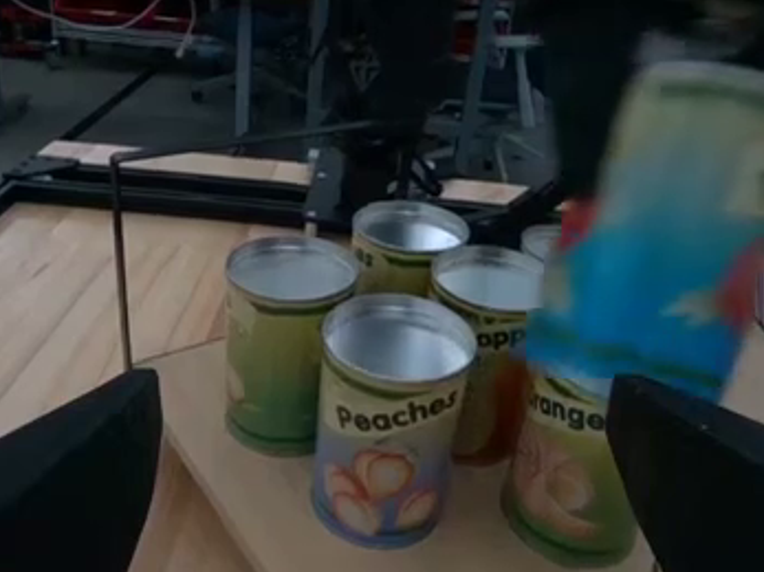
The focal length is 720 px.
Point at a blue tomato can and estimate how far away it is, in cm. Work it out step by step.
Location: (681, 236)
Edge pixels: (598, 197), (762, 261)
Size in pixels = sqrt((762 - 598)^2 + (261 - 197)^2) = 176 px
Real size ≈ 4.9 cm
Depth = focal length * real size / size in pixels = 720 * 4.9 / 176 = 20.0 cm
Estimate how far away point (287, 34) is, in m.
3.51
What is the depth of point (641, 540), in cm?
35.3
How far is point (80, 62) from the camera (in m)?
4.62
